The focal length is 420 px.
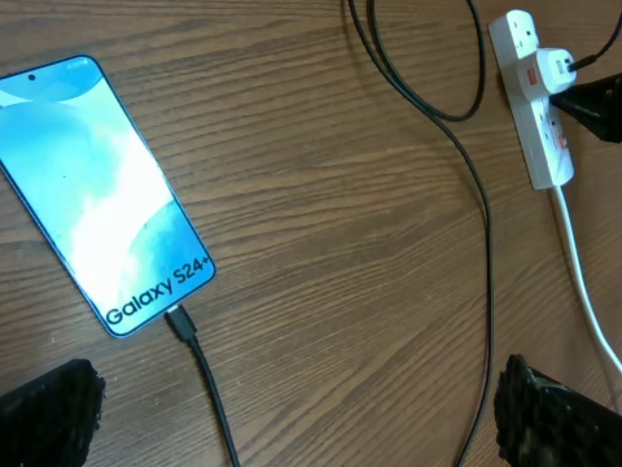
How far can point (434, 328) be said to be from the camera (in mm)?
391

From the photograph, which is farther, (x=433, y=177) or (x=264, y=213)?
(x=433, y=177)

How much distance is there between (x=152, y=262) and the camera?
256mm

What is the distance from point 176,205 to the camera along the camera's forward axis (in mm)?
268

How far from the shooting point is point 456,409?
396 mm

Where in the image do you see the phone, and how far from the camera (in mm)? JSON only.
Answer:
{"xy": [83, 188], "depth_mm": 241}

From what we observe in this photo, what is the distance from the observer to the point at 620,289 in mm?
598

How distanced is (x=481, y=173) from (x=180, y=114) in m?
0.321

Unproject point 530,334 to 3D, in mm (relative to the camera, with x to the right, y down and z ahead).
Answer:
(245, 112, 472)

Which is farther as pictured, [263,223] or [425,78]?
[425,78]

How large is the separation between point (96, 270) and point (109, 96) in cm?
10.5

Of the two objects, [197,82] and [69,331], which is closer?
[69,331]

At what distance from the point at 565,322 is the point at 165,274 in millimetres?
480

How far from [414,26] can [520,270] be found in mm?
286

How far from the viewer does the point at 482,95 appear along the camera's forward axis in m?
0.471

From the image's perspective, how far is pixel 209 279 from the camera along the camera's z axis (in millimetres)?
274

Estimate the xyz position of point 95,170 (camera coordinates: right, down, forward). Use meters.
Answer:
(-0.127, -0.037, 0.245)

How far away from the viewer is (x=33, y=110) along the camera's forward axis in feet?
0.755
